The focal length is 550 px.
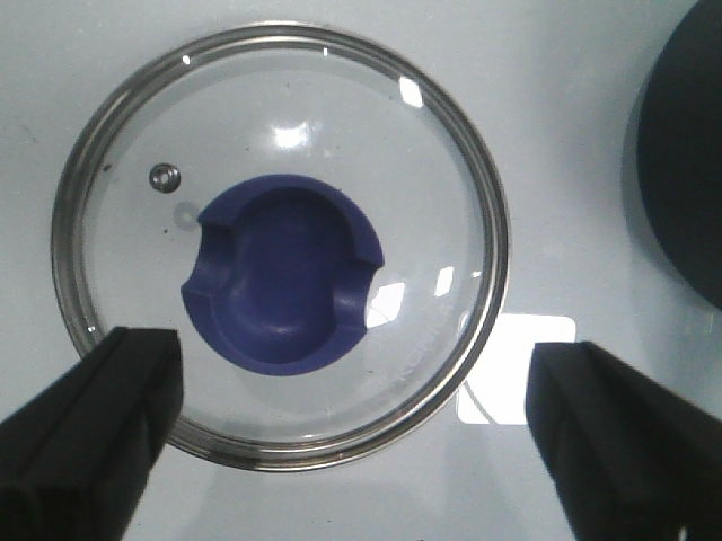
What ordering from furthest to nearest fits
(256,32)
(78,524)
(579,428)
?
(256,32) → (579,428) → (78,524)

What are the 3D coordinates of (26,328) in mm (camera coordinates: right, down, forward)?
(-128, 32, 213)

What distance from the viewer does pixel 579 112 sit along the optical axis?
228 mm

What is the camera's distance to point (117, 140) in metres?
0.208

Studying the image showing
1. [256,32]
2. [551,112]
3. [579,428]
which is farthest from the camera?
[551,112]

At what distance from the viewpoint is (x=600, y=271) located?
235 mm

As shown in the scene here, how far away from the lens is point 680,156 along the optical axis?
194 mm

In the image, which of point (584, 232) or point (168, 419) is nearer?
point (168, 419)

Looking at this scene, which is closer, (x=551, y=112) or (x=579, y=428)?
(x=579, y=428)

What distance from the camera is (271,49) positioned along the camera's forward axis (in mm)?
212

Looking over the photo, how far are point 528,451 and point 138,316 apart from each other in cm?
17.1

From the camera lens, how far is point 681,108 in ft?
0.639

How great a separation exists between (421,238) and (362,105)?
0.191 feet

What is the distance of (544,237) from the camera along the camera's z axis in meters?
0.232

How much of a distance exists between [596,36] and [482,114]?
56 mm

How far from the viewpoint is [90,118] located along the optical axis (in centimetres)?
20.8

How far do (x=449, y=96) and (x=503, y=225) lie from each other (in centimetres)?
5.6

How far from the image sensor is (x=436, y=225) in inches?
8.90

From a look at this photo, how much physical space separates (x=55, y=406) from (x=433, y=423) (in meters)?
0.180

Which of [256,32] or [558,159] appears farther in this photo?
[558,159]

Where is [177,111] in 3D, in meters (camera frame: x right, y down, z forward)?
(-0.070, -0.051, 0.210)

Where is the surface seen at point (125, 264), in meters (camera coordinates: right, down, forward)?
(-0.091, 0.007, 0.214)

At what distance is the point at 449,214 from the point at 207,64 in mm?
110
